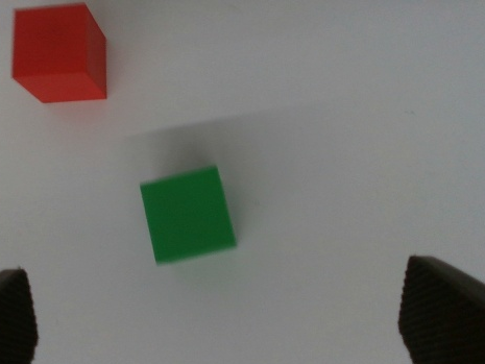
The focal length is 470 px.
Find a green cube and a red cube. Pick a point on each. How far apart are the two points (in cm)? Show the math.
Green cube: pixel (188, 213), depth ≈ 27.9 cm
Red cube: pixel (59, 52), depth ≈ 31.2 cm
Offset in the image plane ≈ 13.5 cm
Depth offset = 31.2 − 27.9 = 3.3 cm
Straight-line distance = √(offset in the image plane² + depth offset²) = √(13.5² + 3.3²) = 13.9 cm
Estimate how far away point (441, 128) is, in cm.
32.6
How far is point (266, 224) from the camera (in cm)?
32.4
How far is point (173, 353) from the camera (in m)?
0.32
